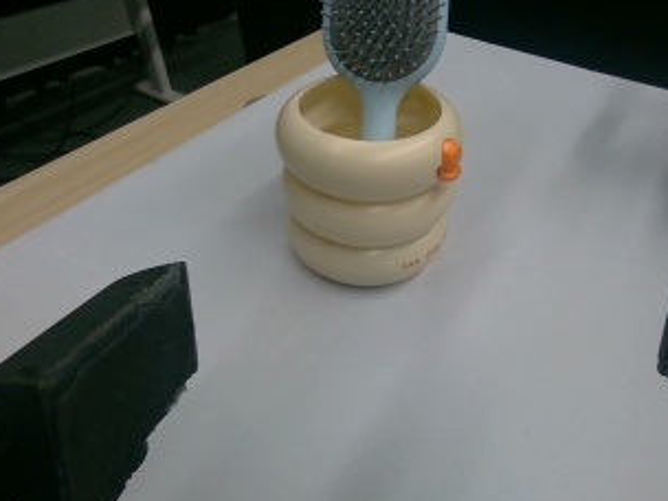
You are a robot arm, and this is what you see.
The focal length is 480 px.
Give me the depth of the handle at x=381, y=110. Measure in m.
0.275 meters.
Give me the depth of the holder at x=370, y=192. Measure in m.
0.240 meters.
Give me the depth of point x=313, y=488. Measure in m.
0.215 meters.
